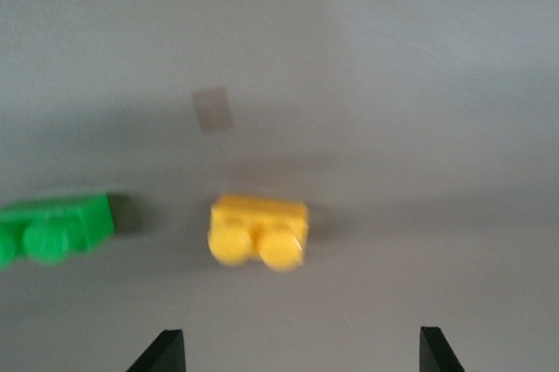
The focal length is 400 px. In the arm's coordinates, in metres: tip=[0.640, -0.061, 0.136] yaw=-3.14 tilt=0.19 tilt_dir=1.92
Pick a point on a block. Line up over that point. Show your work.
Block: pixel (265, 229)
Where the gripper would land: (302, 235)
Offset right in the image ≈ -0.025 m
Offset up in the image ≈ 0.004 m
Image right, in the arm's axes = (cos(yaw), sin(yaw)) = (cos(-3.14), sin(-3.14)) = (-1.000, -0.002)
Image up, in the arm's axes = (-sin(yaw), cos(yaw)) = (0.002, -1.000)
Move = offset right · image right + offset up · image up = -0.025 · (-1.000, -0.002) + 0.004 · (0.002, -1.000) = (0.025, -0.004) m
New position = tip + move = (0.640, -0.061) + (0.025, -0.004) = (0.665, -0.065) m
Distance to move = √(0.025² + (-0.004)²) = 0.025 m
Already lined up (within 0.02 m)? 0.025 ≥ 0.02, so no
